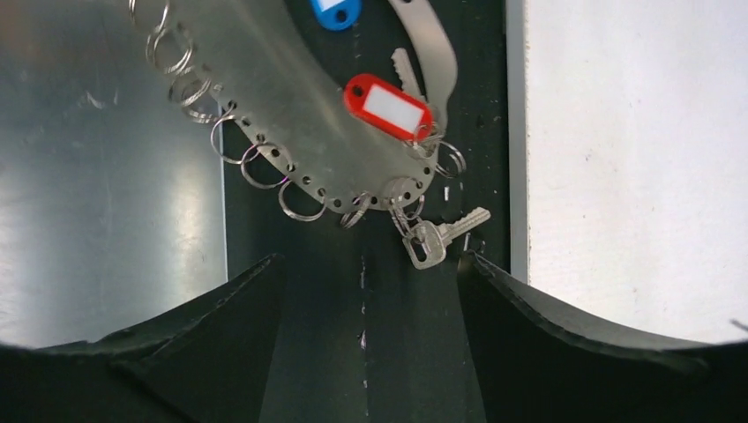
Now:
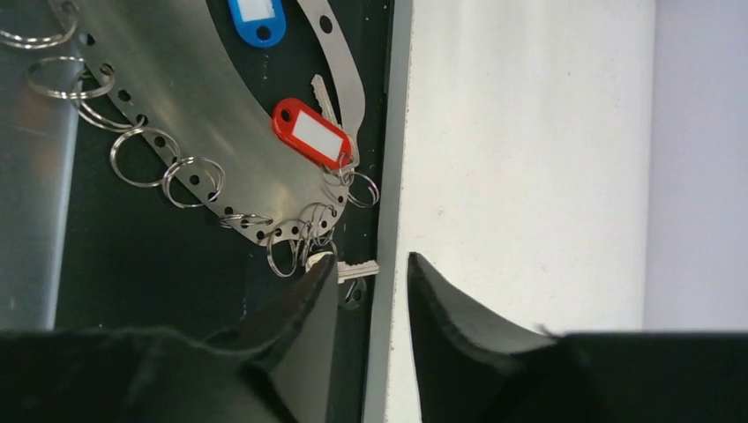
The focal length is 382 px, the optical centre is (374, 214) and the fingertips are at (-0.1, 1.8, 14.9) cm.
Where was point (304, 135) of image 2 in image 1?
[378, 109]
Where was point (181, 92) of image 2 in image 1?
[261, 80]
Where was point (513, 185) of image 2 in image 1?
[715, 108]
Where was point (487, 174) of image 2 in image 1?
[662, 101]
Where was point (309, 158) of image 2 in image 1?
[386, 131]
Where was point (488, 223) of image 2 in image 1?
[671, 163]
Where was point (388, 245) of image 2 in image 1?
[519, 198]
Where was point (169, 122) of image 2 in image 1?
[253, 107]
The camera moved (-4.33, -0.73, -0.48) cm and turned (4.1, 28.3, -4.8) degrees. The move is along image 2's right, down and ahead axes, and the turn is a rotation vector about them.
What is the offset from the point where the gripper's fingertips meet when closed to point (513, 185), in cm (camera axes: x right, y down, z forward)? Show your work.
In image 1: (715, 108)
Lens distortion: small
Corrected for the turn = (715, 108) rotated by (-4.1, -28.3, 4.8) degrees = (468, 173)
Parallax in x = 468 - 513 = -45 px
Pixels from centre = 468 - 374 = 94 px
Depth = (focal length * move right - pixels from centre * move ahead) / parallax = (382 * (-4.33) - 94 * (-0.48)) / (-45) = (-1654.06 - (-45.12)) / (-45) = -1608.94 / (-45) = 35.8 cm
Right of the camera = (x - centre x) * depth / focal length = (513 - 374) * 35.8 / 382 = 13.0 cm
Down from the camera = (y - centre y) * depth / focal length = (185 - 214) * 35.8 / 382 = -2.7 cm
Offset = (right, down, depth) - fingertips = (13.0, -2.7, 35.8) - (-0.1, 1.8, 14.9) = (13.1, -4.5, 20.9) cm
If I closed now, would that point be between the fingertips? no
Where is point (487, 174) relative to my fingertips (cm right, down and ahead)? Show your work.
In image 1: (662, 101)
Lens distortion: small
Corrected for the turn = (662, 101) rotated by (-4.1, -28.3, 4.8) degrees = (436, 162)
Parallax in x = 436 - 487 = -51 px
Pixels from centre = 436 - 374 = 62 px
Depth = (focal length * move right - pixels from centre * move ahead) / parallax = (382 * (-4.33) - 62 * (-0.48)) / (-51) = (-1654.06 - (-29.76)) / (-51) = -1624.3 / (-51) = 31.8 cm
Right of the camera = (x - centre x) * depth / focal length = (487 - 374) * 31.8 / 382 = 9.4 cm
Down from the camera = (y - centre y) * depth / focal length = (174 - 214) * 31.8 / 382 = -3.3 cm
Offset = (right, down, depth) - fingertips = (9.4, -3.3, 31.8) - (-0.1, 1.8, 14.9) = (9.5, -5.1, 16.9) cm
If I closed now, would that point be between the fingertips? no
